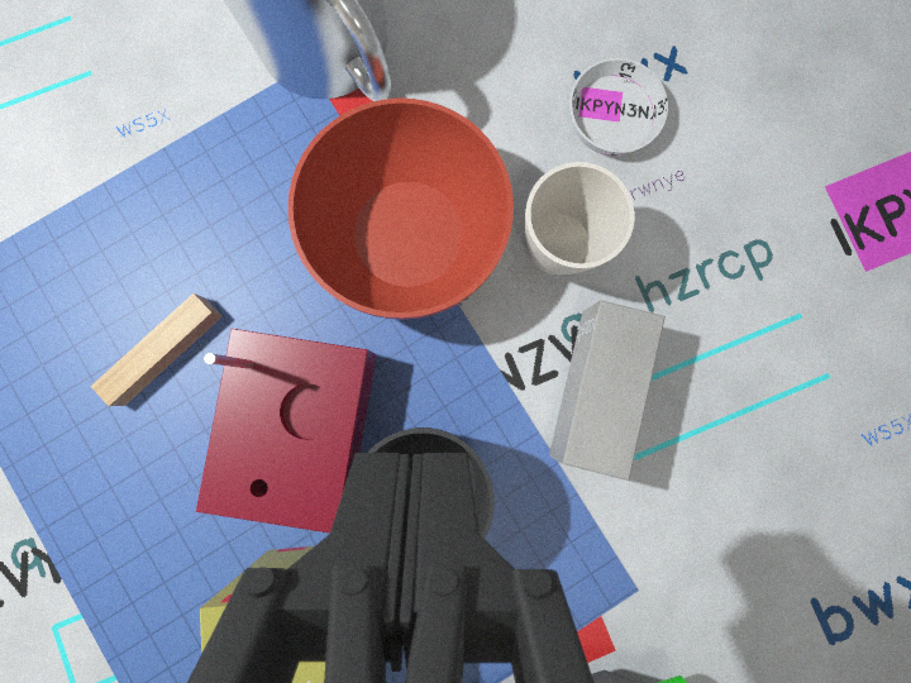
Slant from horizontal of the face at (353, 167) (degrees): 58
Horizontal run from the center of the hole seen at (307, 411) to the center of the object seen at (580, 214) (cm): 16.0
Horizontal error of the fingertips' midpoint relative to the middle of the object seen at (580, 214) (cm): 12.3
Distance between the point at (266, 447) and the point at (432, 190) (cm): 16.2
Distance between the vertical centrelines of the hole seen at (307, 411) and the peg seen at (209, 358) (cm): 3.7
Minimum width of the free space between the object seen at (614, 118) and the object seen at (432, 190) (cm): 6.2
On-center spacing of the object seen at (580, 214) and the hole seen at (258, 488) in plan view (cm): 20.0
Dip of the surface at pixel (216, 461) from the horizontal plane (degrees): 0
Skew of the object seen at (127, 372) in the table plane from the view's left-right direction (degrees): 44
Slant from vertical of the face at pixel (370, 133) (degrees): 17
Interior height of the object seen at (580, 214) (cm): 5.0
